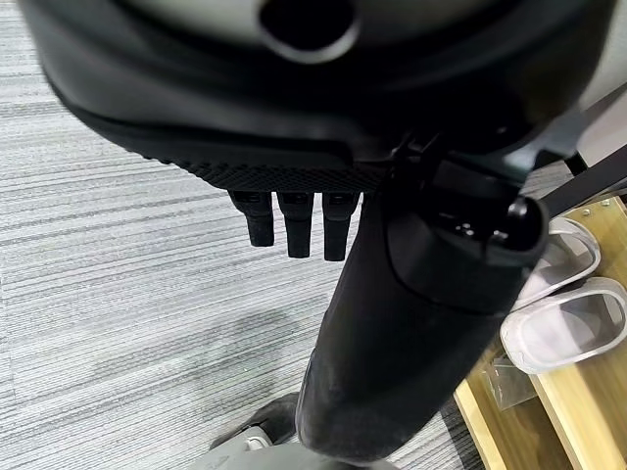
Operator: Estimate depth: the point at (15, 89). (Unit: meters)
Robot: 0.601 meters.
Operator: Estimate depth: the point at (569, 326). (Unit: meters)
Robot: 0.386 meters.
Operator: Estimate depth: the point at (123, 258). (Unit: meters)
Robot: 0.551 meters.
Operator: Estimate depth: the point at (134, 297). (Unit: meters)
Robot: 0.535 meters.
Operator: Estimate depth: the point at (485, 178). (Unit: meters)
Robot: 0.059 meters.
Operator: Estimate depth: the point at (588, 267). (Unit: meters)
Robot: 0.391 meters.
